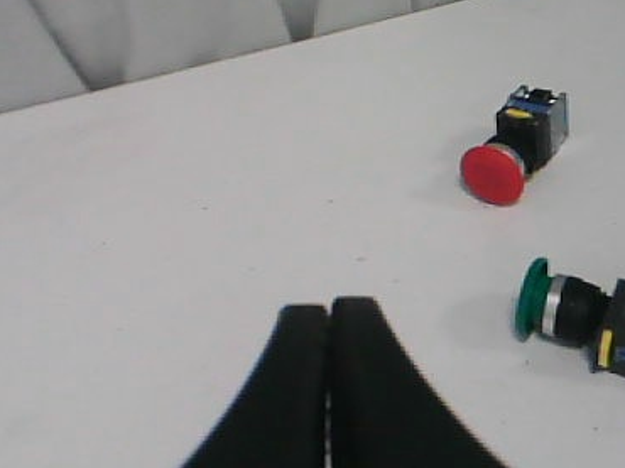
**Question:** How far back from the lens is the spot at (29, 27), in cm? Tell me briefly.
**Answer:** Somewhere near 61.1 cm.

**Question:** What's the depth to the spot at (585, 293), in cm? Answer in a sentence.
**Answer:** It's 37.4 cm away.

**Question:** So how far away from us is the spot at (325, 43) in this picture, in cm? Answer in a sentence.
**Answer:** It's 66.2 cm away.

